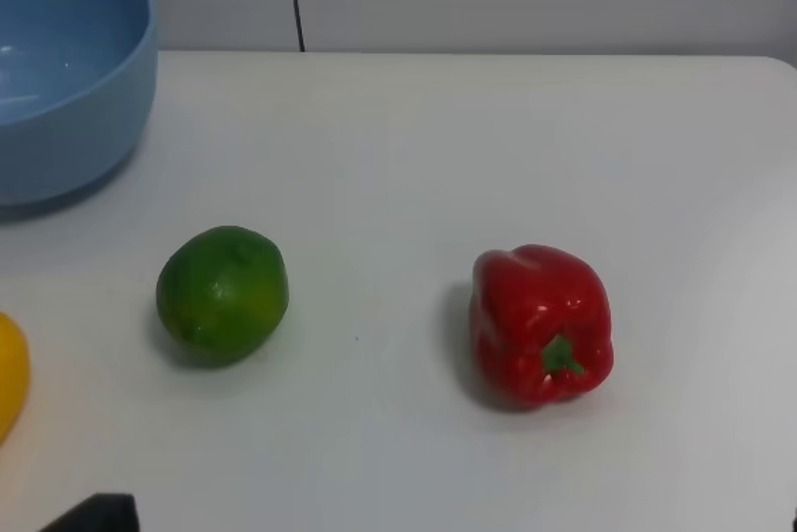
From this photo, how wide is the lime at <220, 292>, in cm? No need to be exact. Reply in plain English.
The estimated width of the lime at <220, 292> is 7 cm.

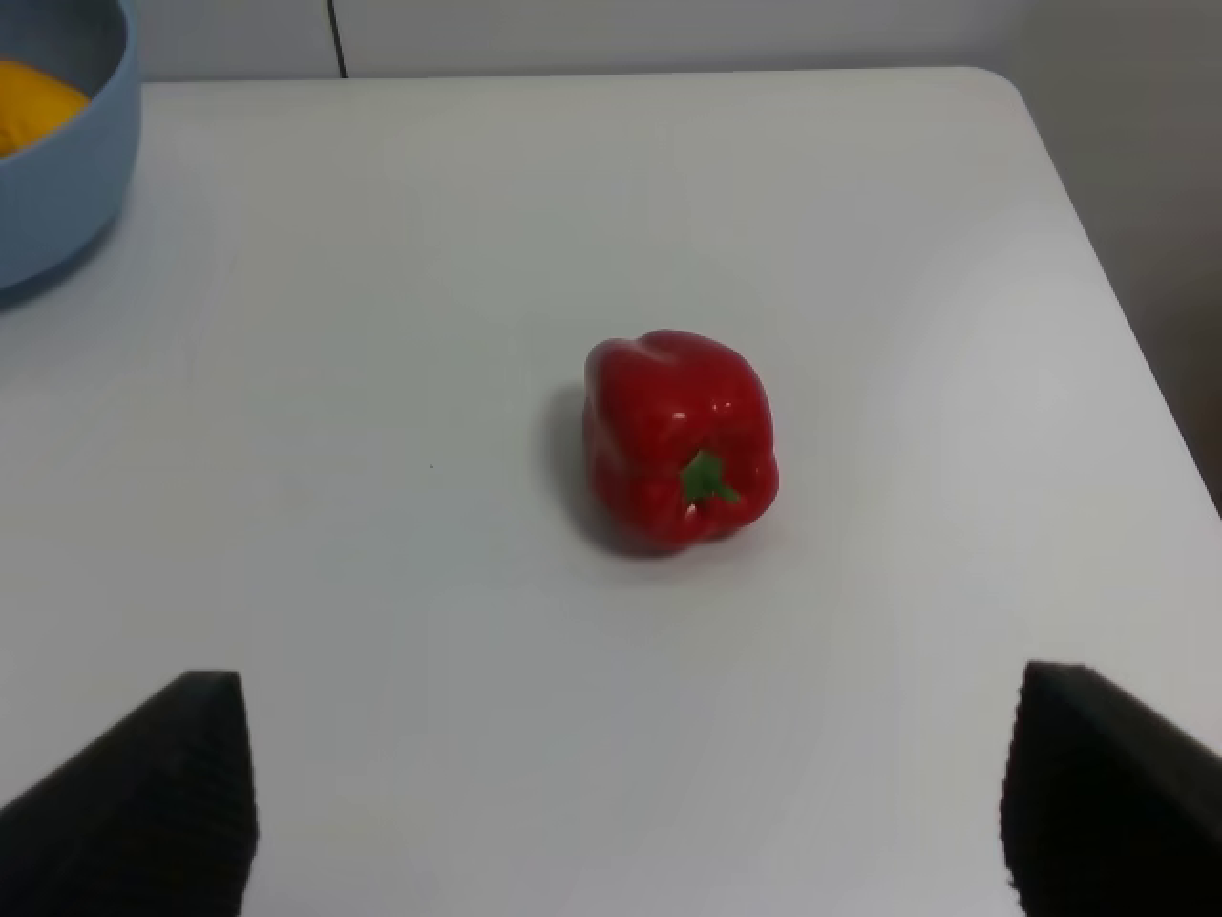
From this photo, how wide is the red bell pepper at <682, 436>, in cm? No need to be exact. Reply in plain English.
The estimated width of the red bell pepper at <682, 436> is 7 cm.

